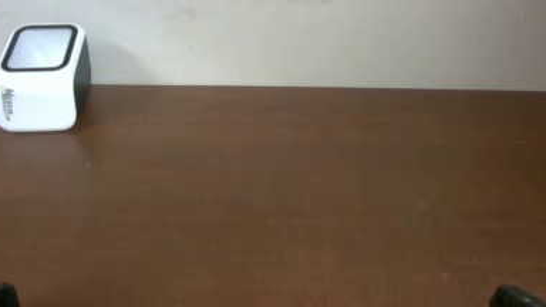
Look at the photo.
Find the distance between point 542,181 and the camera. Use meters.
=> The depth is 0.453 m.
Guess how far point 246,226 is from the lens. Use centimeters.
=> Roughly 37.7 cm.
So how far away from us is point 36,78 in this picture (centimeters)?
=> 47.9 cm.
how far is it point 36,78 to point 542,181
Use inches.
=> Just about 20.6 in.
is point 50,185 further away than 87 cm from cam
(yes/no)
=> no
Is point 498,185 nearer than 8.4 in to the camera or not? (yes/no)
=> no
